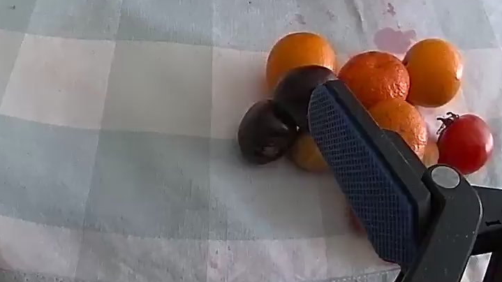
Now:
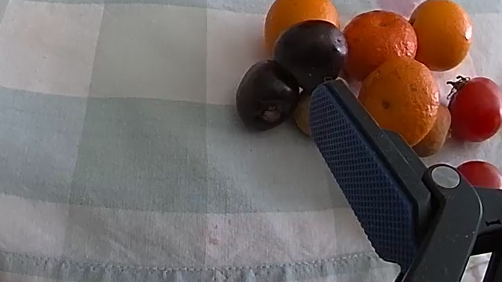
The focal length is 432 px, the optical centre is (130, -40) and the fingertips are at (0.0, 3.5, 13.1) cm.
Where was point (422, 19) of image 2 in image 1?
[415, 59]
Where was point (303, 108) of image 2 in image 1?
[300, 142]
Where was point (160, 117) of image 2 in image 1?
[167, 150]
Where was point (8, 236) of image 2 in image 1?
[26, 259]
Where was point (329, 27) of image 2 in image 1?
[326, 72]
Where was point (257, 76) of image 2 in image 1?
[258, 115]
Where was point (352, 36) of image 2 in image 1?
[348, 76]
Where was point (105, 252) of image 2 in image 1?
[115, 274]
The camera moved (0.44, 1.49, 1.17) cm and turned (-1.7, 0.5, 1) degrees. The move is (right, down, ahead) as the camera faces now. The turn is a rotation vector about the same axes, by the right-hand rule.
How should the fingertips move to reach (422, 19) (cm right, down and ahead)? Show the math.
Same point in image 1: (415, 59)
Lens distortion: too large to triangulate
Depth: about 18.0 cm
Right of the camera: about 14.7 cm
Down from the camera: about 3.0 cm
Offset = (right, down, depth) - fingertips = (14.7, 3.0, 18.0) - (0.0, 3.5, 13.1) = (14.7, -0.5, 4.9) cm
If I closed now, would that point be between the fingertips? no
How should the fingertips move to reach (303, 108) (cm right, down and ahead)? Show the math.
Same point in image 1: (300, 142)
Lens distortion: too large to triangulate
Depth: about 16.3 cm
Right of the camera: about 7.3 cm
Down from the camera: about 6.2 cm
Offset = (right, down, depth) - fingertips = (7.3, 6.2, 16.3) - (0.0, 3.5, 13.1) = (7.3, 2.7, 3.2) cm
If I closed now, would that point be between the fingertips? no
